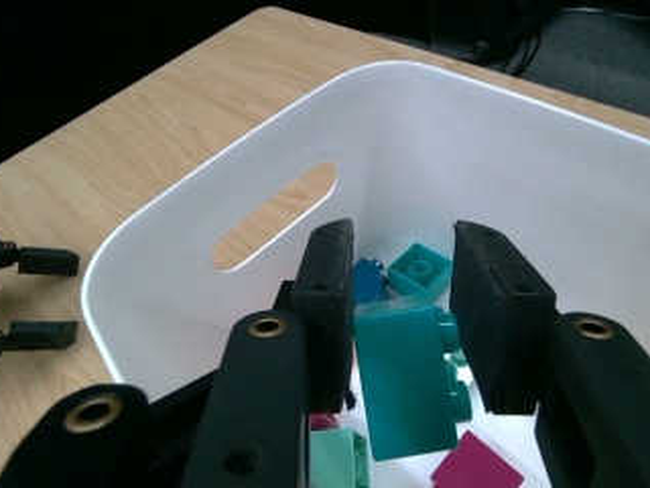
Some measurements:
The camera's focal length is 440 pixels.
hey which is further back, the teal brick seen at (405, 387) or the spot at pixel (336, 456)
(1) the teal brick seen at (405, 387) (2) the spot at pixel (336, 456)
(2)
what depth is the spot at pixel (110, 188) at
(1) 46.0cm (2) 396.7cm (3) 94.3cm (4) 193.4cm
(1)
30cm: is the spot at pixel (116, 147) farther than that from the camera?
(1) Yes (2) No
(1)
